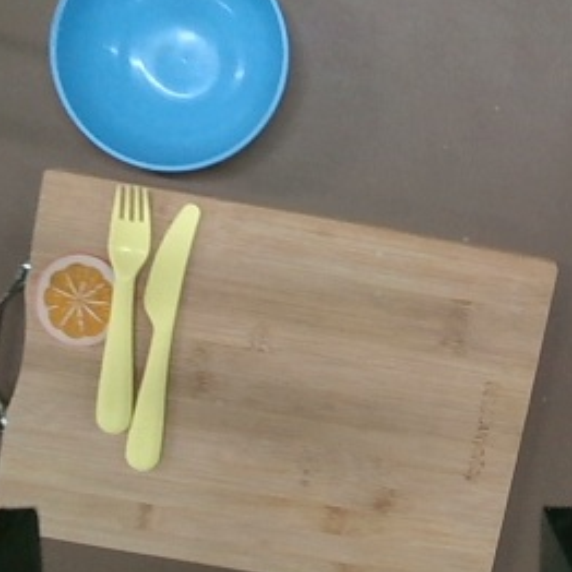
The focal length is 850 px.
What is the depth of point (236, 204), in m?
0.53
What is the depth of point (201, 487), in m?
0.55
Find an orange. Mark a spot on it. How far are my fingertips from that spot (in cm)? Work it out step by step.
Where the fingertips would meet: at (292, 525), depth ~ 16.4 cm
Orange: at (73, 284), depth ~ 52.9 cm
Forward = object depth - fingertip depth = 52.9 - 16.4 = 36.5 cm
Right of the fingertips ~ -16.0 cm
Down from the fingertips ~ -1.3 cm
Distance = sqrt(forward**2 + right**2 + down**2) = sqrt(36.5**2 + (-16.0)**2 + (-1.3)**2) = 39.9 cm
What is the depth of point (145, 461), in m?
0.54
